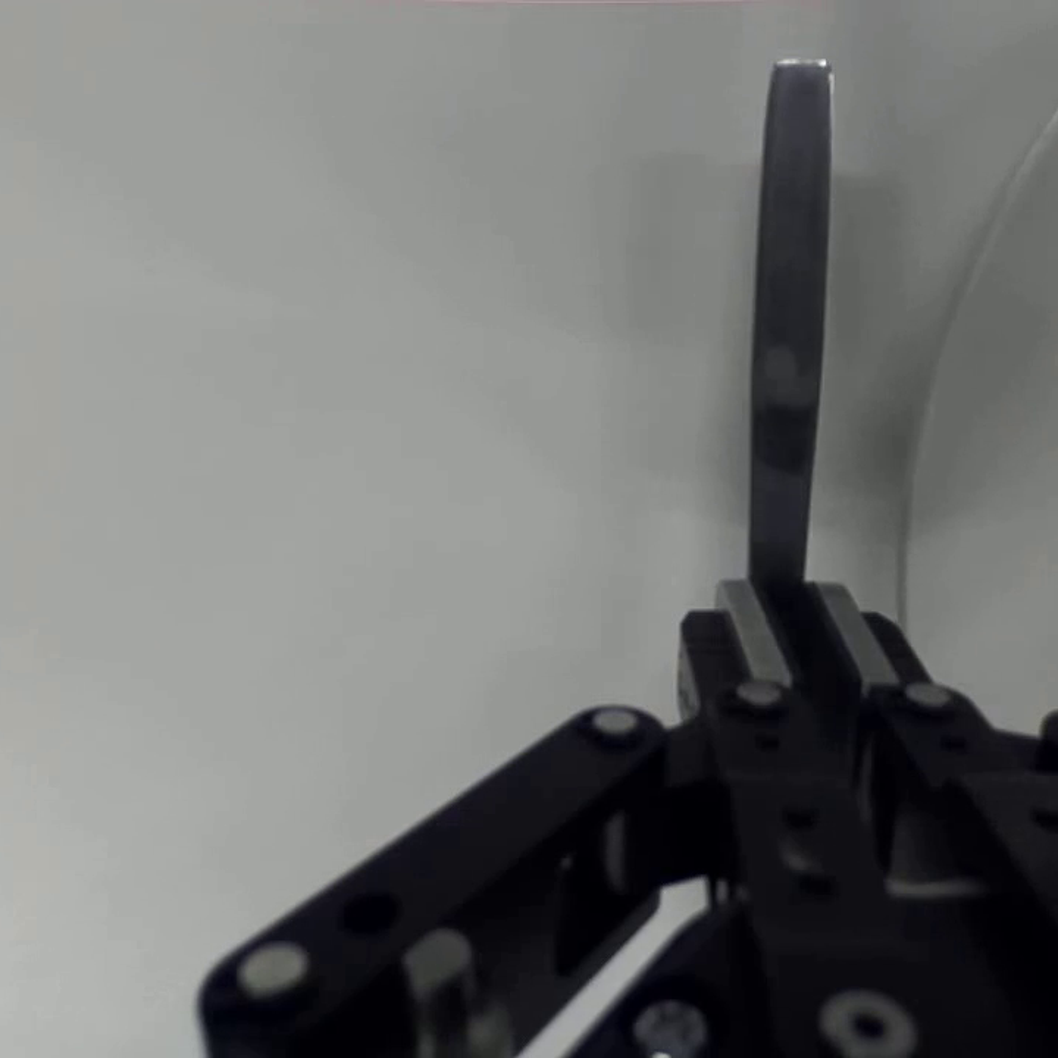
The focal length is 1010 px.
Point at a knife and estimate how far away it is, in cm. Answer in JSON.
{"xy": [791, 296], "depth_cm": 16.3}
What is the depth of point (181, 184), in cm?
18.8
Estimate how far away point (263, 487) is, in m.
0.20
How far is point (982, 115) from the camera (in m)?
0.17
